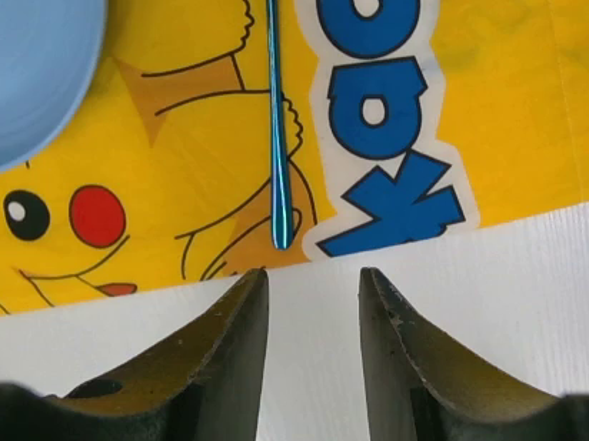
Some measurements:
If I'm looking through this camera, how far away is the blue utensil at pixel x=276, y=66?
25.1 cm
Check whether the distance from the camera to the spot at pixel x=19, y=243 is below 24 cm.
no
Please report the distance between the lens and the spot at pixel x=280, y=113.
26.0 cm
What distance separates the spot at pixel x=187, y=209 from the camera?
29.2 cm
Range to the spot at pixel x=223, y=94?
26.2 cm
